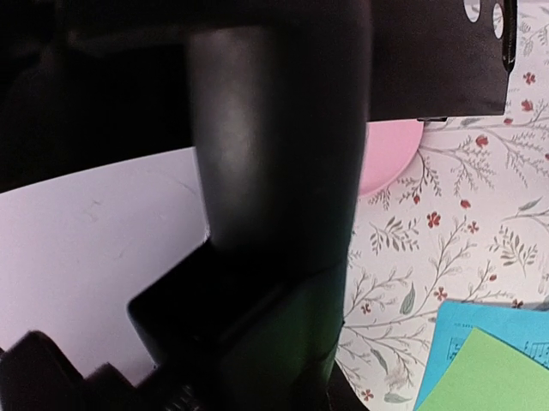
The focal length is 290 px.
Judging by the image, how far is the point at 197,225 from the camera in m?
0.618

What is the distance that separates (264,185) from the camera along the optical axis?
4.5cm

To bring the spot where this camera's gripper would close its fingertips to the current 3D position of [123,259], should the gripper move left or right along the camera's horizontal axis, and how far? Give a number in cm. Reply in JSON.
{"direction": "left", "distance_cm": 29.4}

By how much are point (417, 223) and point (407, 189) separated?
42 mm

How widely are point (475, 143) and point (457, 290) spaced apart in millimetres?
160

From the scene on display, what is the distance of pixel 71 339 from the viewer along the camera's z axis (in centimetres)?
42.5

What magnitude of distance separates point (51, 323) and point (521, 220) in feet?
2.332

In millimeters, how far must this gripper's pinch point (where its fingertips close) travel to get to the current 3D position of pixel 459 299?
238

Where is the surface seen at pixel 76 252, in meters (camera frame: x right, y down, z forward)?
(-0.355, 0.086, 0.434)

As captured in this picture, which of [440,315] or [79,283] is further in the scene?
[79,283]

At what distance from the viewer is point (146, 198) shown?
52.6 centimetres

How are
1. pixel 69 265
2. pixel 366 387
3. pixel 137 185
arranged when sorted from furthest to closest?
pixel 137 185 > pixel 69 265 > pixel 366 387

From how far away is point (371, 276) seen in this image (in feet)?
1.029

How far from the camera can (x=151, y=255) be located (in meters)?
0.545

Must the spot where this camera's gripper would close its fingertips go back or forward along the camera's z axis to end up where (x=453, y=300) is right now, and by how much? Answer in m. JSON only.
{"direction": "forward", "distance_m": 0.152}

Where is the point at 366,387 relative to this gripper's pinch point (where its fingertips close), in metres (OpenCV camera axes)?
(0.101, 0.154, 0.180)

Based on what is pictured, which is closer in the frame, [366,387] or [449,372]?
[449,372]

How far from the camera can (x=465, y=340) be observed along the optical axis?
22.3 cm

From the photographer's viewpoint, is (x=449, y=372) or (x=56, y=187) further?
(x=56, y=187)

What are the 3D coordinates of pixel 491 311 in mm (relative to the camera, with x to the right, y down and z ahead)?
(207, 103, 213)

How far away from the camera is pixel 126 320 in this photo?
0.513 metres

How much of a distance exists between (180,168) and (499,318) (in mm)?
578

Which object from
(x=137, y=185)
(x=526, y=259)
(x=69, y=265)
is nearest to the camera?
(x=526, y=259)

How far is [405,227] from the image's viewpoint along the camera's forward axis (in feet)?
0.993

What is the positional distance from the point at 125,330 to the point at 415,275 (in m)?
0.547

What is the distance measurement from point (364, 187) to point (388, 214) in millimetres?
45

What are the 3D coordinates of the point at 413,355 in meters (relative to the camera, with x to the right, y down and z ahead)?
(0.144, 0.159, 0.253)
